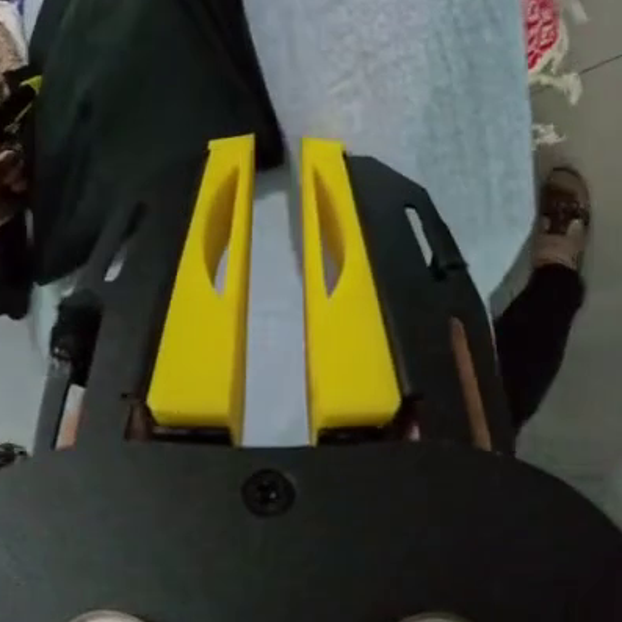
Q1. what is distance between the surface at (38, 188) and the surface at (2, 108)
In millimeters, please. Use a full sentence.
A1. The distance of the surface at (38, 188) from the surface at (2, 108) is about 190 mm.

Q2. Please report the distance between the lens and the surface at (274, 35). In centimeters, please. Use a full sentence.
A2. The z-distance from the camera to the surface at (274, 35) is 18.3 cm.

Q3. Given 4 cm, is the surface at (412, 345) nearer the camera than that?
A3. Nope

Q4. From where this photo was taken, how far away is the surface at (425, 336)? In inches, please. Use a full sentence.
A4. The surface at (425, 336) sits 3.0 in from the camera.

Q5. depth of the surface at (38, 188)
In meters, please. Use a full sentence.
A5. The distance from the camera to the surface at (38, 188) is 0.564 m.

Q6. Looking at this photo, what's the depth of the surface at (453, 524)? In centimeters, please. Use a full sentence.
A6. In camera coordinates, the surface at (453, 524) has a depth of 5.4 cm.

